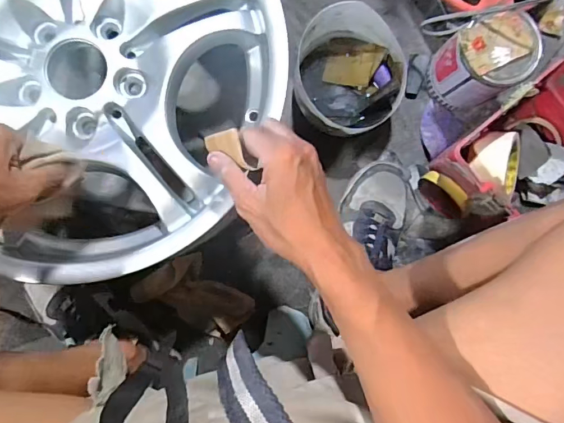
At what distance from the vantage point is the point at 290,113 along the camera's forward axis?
66.5cm

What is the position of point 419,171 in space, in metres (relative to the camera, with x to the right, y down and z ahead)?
(0.208, -0.061, 0.663)

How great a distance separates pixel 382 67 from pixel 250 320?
1.349ft

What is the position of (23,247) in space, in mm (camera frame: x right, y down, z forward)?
(-282, 39, 473)

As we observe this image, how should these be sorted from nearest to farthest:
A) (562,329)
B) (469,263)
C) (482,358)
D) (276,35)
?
(562,329) → (482,358) → (469,263) → (276,35)

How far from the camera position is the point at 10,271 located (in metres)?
0.430

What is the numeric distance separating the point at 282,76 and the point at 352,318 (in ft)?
0.911

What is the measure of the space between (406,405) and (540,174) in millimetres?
472

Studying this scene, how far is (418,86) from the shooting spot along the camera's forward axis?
662 millimetres

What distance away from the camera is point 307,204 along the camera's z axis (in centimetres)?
33.7

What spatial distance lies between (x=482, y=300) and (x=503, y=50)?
1.181ft

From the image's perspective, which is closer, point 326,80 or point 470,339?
point 470,339

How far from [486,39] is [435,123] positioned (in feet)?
0.480

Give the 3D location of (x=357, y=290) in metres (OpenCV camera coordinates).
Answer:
(0.055, 0.058, 0.319)

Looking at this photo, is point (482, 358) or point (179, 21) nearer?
point (482, 358)

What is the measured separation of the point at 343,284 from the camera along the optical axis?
321 millimetres

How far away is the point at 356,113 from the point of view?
2.087ft

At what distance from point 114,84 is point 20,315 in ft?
1.268

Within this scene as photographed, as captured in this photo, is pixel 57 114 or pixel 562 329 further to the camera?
pixel 57 114

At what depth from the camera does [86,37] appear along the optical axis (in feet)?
1.590

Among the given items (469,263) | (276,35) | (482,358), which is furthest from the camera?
(276,35)

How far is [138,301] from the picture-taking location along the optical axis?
2.088 feet

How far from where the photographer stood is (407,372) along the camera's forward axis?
0.974ft
